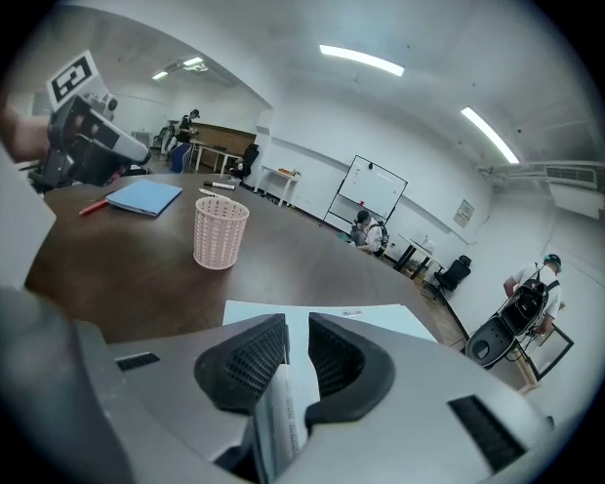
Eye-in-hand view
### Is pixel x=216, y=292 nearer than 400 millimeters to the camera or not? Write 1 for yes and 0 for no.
1

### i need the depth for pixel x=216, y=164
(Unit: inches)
153.1 inches.

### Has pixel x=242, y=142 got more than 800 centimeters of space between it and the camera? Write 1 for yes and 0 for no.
0

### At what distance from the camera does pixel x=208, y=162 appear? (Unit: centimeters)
I'd say 396.8 centimeters.

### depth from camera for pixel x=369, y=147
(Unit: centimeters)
Estimated at 266.0 centimeters.

